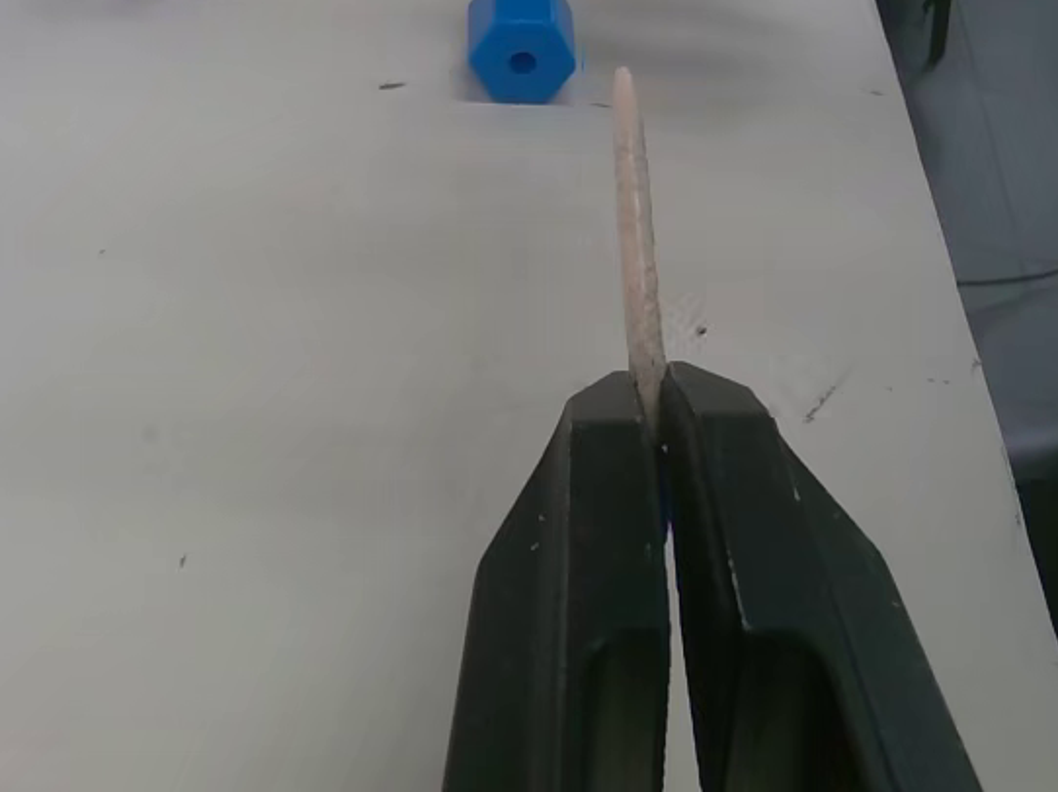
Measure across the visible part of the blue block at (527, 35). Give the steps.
Actual size: about 3.0 cm
Edges: (469, 35), (572, 35)
Size in pixels = 572 - 469 = 103 px
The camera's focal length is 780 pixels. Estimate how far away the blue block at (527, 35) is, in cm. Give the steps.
Depth = focal length * actual size / size in pixels = 780 * 3.0 / 103 = 22.7 cm
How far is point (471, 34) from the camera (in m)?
0.228
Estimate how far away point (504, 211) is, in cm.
20.4
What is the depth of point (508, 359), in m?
0.175
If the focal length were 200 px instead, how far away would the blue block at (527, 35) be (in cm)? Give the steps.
Depth = focal length * actual size / size in pixels = 200 * 3.0 / 103 = 5.8 cm
